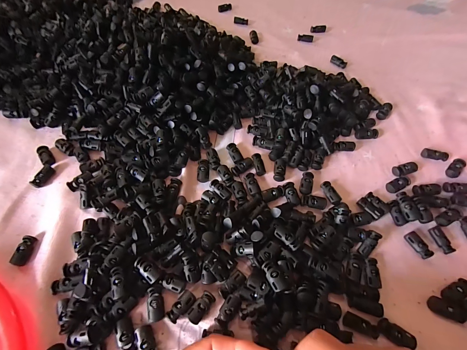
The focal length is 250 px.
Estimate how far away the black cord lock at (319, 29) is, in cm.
46.0
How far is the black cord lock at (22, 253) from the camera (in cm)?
23.9
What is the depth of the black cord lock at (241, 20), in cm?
46.7
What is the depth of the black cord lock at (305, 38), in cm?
44.2
